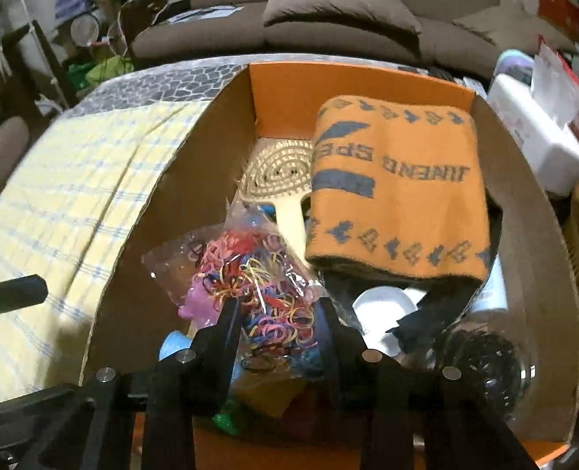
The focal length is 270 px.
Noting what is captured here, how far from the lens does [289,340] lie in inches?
4.52

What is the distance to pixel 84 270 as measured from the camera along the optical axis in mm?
210

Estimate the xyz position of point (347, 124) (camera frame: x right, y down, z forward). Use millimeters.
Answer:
(38, -71, 161)

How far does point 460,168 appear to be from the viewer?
142mm

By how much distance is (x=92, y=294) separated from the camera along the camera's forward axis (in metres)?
0.196

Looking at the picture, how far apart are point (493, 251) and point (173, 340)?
19.3 cm

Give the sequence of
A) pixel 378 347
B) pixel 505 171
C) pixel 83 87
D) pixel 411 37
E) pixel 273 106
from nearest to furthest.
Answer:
pixel 378 347, pixel 505 171, pixel 273 106, pixel 411 37, pixel 83 87

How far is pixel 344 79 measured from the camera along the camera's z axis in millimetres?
225

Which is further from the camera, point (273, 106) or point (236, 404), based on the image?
point (273, 106)

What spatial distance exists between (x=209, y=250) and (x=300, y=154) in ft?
0.467

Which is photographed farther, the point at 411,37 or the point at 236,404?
the point at 411,37

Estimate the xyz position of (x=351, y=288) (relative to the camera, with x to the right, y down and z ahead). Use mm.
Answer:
(36, 31, 153)

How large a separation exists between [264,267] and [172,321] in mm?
74

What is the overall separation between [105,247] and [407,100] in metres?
0.333

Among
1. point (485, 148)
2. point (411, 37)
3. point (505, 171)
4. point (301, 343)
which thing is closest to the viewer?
point (301, 343)

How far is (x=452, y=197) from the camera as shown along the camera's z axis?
0.143 m

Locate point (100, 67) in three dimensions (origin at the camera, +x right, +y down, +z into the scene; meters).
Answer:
(-0.934, -0.847, 0.919)

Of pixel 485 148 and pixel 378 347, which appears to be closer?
pixel 378 347

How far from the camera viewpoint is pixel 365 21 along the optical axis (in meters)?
0.656

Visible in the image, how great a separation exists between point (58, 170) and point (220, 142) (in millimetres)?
327

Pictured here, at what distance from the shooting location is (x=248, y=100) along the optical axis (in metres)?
0.247

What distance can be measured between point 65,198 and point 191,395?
348mm

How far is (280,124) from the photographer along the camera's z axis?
278mm
